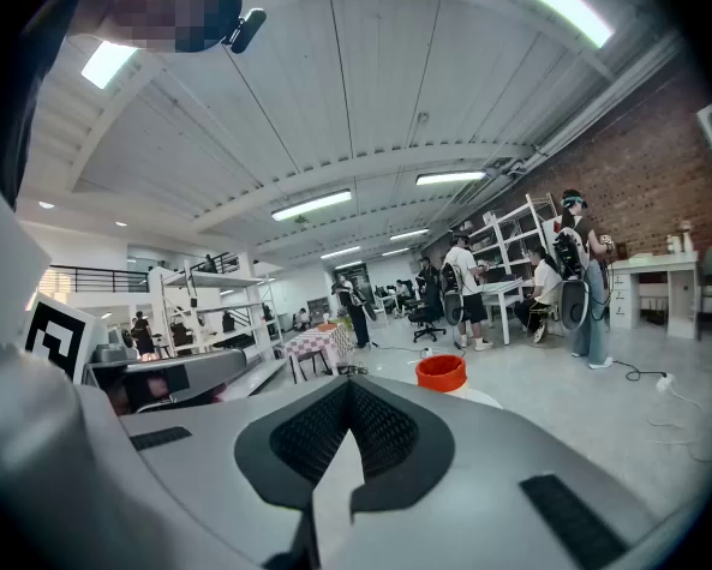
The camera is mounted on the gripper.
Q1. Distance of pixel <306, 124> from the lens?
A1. 137.3 cm

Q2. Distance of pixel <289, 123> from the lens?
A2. 130.1 cm

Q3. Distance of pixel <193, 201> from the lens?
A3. 179.4 cm

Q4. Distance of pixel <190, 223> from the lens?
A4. 211.4 cm

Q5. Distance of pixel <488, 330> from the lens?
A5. 258.8 cm

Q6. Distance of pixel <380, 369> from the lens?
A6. 245.5 cm

